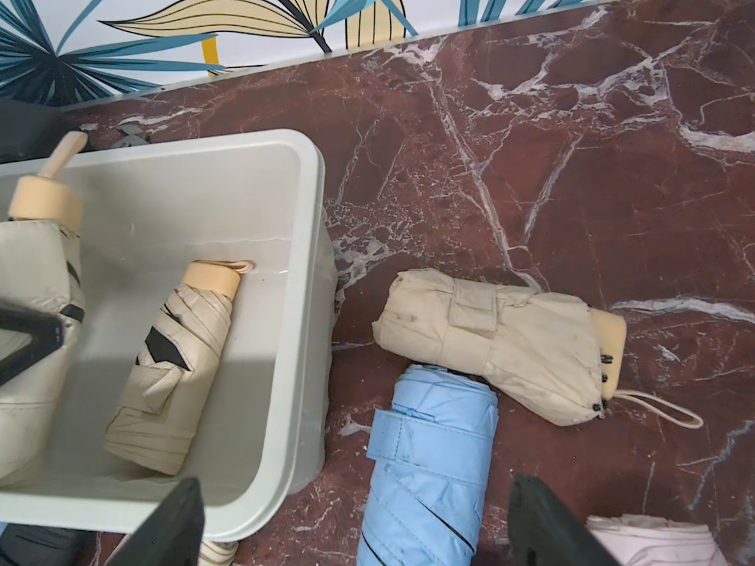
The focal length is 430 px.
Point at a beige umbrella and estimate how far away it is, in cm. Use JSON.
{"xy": [532, 340], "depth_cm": 27.8}
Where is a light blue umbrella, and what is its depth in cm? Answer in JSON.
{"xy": [429, 446], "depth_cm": 27.8}
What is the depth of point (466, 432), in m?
0.279
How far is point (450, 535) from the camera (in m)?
0.260
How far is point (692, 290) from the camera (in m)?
0.325
